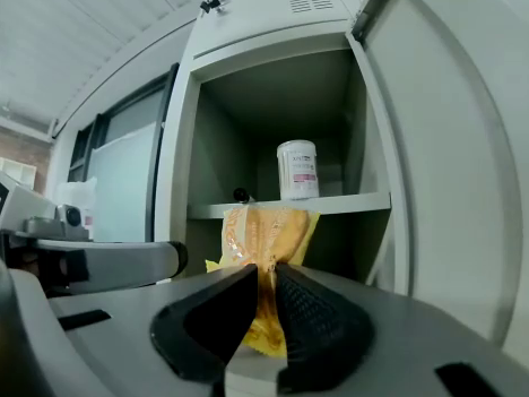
Input: How wide must the gripper open to fit around the white cylindrical container? (in inches) No need to be exact.
Output: 2 inches
Input: camera to the white cylindrical container distance pls
(in inches) No need to be exact.
Output: 9 inches
Input: I'm curious how long the white cylindrical container is. (in inches) No need to be exact.
Output: 3 inches
